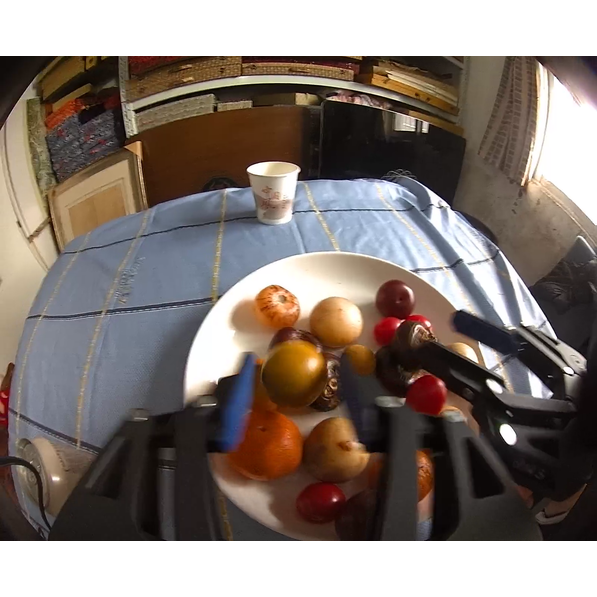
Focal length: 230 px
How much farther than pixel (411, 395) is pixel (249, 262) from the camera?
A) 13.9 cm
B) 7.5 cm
A)
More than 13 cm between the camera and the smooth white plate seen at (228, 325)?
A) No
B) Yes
B)
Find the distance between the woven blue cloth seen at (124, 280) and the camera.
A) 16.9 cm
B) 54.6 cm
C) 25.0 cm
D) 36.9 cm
C)
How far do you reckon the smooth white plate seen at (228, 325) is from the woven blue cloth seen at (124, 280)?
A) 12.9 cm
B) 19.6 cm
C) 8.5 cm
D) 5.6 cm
B)
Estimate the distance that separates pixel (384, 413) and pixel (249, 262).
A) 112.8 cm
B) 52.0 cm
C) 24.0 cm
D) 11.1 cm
C)
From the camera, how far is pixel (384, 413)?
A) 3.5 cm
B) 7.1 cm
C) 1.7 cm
B)
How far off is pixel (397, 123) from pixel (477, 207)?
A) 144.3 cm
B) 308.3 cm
A)
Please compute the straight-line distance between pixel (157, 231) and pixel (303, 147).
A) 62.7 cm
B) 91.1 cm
B)
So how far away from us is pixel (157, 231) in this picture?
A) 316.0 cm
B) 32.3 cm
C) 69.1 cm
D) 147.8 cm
B)
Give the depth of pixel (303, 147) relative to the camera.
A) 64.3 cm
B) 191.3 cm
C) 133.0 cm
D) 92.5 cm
D)
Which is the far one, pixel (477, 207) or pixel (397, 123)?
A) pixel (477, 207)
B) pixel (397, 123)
B)
